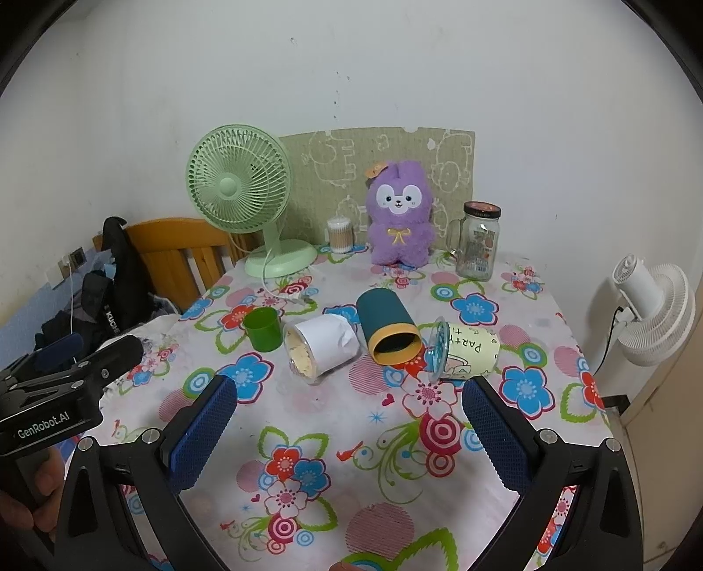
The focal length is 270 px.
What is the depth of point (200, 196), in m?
0.434
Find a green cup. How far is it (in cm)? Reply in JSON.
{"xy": [262, 337], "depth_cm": 35.1}
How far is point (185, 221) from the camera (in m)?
0.673
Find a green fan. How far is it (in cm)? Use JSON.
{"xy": [237, 175], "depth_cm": 39.1}
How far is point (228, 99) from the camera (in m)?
0.484
